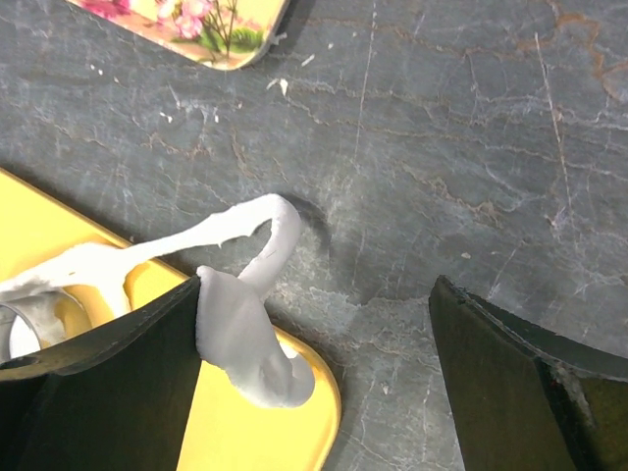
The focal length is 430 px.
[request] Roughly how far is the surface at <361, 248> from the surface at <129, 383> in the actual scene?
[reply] Approx. 13.5 cm.
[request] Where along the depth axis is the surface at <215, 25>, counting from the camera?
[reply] Approx. 22.5 cm.
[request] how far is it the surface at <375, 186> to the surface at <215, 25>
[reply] Approx. 12.2 cm.
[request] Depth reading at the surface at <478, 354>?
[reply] Approx. 10.2 cm.
